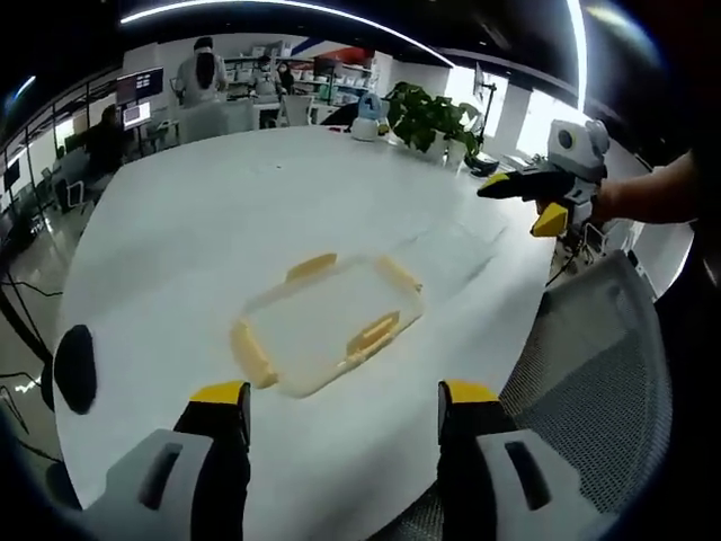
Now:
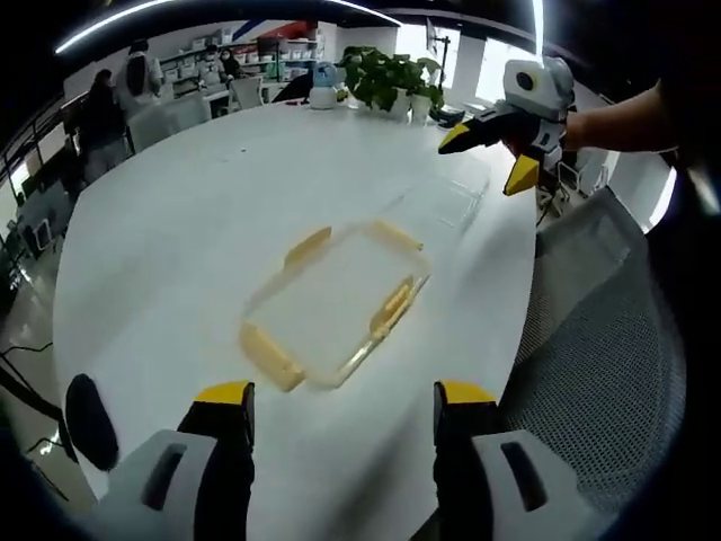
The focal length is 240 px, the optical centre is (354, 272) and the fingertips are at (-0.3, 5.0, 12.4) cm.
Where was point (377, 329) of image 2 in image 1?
[354, 354]
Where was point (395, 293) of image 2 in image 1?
[377, 324]
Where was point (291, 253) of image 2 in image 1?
[294, 269]
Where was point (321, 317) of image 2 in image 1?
[307, 332]
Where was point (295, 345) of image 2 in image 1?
[275, 350]
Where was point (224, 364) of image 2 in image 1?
[211, 353]
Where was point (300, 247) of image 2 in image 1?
[302, 266]
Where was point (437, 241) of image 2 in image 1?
[437, 285]
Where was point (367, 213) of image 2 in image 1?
[377, 248]
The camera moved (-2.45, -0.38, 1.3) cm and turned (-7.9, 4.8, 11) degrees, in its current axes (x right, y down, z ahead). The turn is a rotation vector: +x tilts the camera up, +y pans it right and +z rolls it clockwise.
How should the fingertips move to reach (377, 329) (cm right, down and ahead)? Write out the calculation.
Match in image 1: (354, 354)
Lens distortion: small
Without the rotation = (354, 354) rotated by (7.9, -4.8, -11) degrees = (346, 319)
Parallax in x = 346 - 377 = -31 px
Pixels from centre = 346 - 354 = -8 px
Depth = (focal length × move right - pixels from centre × move ahead) / parallax = (240 × (-2.45) - (-8) × 1.3) / (-31) = (-588 - (-10.4)) / (-31) = -577.6 / (-31) = 18.6 cm
Right of the camera = (x - centre x) × depth / focal length = (377 - 354) × 18.6 / 240 = 1.8 cm
Down from the camera = (y - centre y) × depth / focal length = (329 - 272) × 18.6 / 240 = 4.4 cm
From the fingertips = (right, down, depth) - fingertips = (1.8, 4.4, 18.6) - (-0.3, 5.0, 12.4) = (2.1, -0.6, 6.2) cm
Would closing now pinch that exact spot? no
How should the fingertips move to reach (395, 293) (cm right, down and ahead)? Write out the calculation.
Match in image 1: (377, 324)
Lens distortion: small
Without the rotation = (377, 324) rotated by (7.9, -4.8, -11) degrees = (363, 287)
Parallax in x = 363 - 395 = -32 px
Pixels from centre = 363 - 354 = 9 px
Depth = (focal length × move right - pixels from centre × move ahead) / parallax = (240 × (-2.45) - 9 × 1.3) / (-32) = (-588 - 11.7) / (-32) = -599.7 / (-32) = 18.7 cm
Right of the camera = (x - centre x) × depth / focal length = (395 - 354) × 18.7 / 240 = 3.2 cm
Down from the camera = (y - centre y) × depth / focal length = (293 - 272) × 18.7 / 240 = 1.6 cm
From the fingertips = (right, down, depth) - fingertips = (3.2, 1.6, 18.7) - (-0.3, 5.0, 12.4) = (3.5, -3.4, 6.3) cm
Would closing now pinch that exact spot? no
